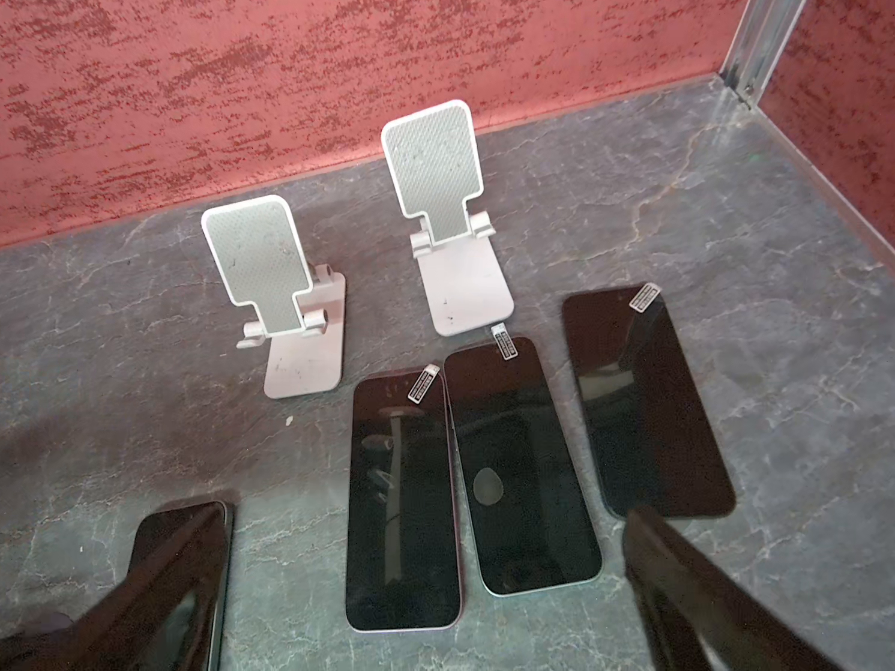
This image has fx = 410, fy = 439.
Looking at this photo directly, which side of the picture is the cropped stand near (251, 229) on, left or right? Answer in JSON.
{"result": "left"}
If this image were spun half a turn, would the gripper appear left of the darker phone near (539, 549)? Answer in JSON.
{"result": "no"}
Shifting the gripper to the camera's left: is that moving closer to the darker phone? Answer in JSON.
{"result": "no"}
